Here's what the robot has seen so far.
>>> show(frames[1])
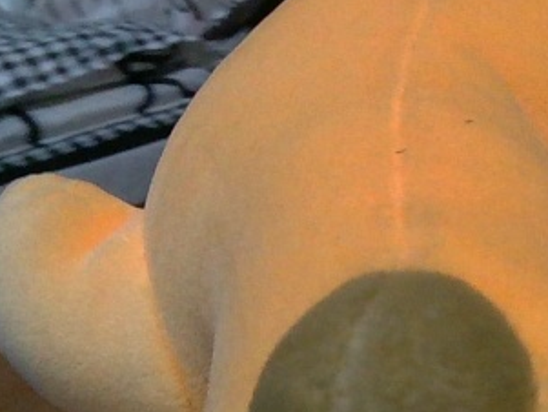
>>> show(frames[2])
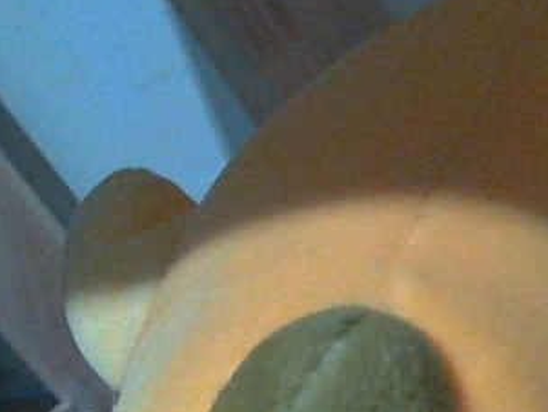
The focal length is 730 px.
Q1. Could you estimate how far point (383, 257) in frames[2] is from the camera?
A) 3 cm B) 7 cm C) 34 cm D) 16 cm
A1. B

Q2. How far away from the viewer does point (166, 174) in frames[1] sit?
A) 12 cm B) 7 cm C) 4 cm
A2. A

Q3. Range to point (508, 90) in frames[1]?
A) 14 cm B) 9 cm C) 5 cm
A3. B

